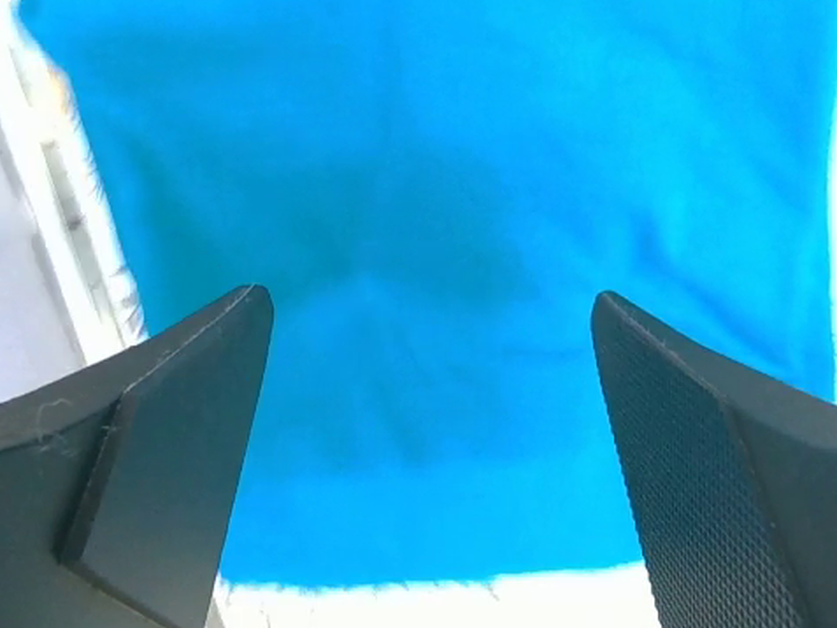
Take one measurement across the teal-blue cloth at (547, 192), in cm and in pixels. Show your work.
Real size ≈ 19.9 cm
Edges: (129, 260), (829, 148)
Size in the image = sqrt((829 - 129)^2 + (260 - 148)^2) = 709 px
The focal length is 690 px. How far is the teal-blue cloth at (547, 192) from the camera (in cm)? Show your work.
Distance from the camera = focal length * real size / size in the image = 690 * 19.9 / 709 = 19.4 cm
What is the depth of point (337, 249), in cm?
19.4
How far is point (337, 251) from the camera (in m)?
0.194
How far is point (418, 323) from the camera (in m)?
0.197
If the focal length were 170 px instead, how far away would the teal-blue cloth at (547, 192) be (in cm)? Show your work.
Distance from the camera = focal length * real size / size in the image = 170 * 19.9 / 709 = 4.8 cm
